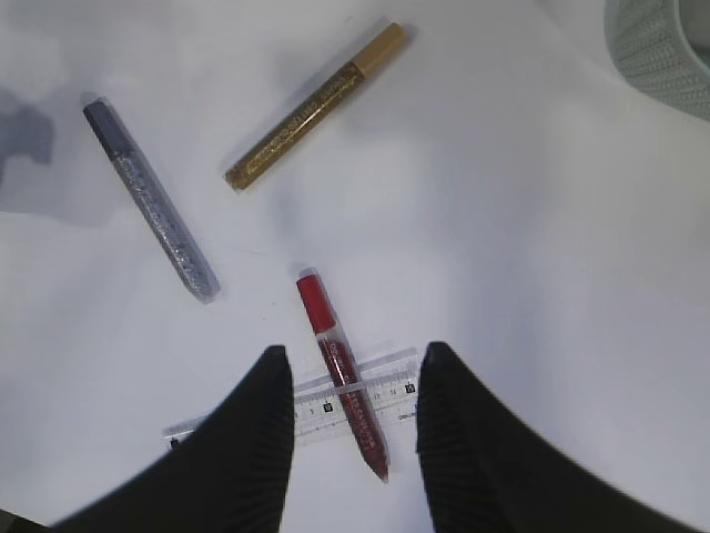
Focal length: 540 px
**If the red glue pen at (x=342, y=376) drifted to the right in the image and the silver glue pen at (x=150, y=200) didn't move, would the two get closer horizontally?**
no

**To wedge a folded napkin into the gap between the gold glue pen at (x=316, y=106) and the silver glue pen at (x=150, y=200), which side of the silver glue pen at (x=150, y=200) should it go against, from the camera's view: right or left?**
right

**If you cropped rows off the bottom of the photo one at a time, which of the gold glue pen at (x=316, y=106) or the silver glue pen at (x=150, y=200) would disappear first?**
the silver glue pen

